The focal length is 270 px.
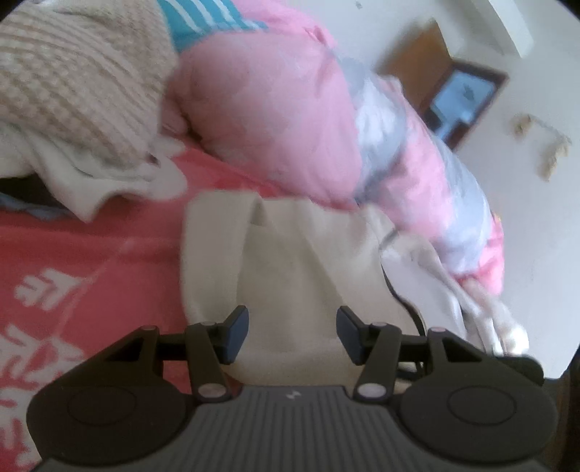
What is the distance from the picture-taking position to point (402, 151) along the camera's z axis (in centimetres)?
49.8

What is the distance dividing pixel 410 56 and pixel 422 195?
2218mm

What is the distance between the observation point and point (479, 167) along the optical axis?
5.456 feet

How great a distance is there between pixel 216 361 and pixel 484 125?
8.164 ft

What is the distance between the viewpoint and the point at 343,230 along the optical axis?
419 millimetres

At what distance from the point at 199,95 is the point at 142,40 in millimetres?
126

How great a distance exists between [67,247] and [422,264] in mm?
586

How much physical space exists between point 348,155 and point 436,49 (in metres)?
2.535

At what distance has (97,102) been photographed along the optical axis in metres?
0.144

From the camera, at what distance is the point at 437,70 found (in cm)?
199.2

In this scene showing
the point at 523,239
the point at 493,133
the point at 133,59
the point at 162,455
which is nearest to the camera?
the point at 162,455

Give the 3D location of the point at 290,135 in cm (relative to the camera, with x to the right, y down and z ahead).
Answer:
(-0.1, -16.6, 37.2)

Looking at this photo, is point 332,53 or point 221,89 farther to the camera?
point 332,53

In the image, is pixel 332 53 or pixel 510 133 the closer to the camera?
pixel 332 53

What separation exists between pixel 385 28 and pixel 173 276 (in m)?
2.784

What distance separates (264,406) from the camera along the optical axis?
0.185 feet

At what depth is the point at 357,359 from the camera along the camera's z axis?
105 mm

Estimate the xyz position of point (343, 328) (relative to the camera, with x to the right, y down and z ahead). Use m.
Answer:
(0.025, 0.038, 0.127)

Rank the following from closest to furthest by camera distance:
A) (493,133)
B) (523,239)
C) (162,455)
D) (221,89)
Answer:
(162,455)
(221,89)
(523,239)
(493,133)

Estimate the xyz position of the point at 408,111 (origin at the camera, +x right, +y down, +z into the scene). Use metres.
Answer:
(0.244, -0.287, 0.477)

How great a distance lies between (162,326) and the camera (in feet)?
0.517

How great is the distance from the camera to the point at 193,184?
31.8 centimetres

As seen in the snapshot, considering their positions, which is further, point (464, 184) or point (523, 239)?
point (523, 239)
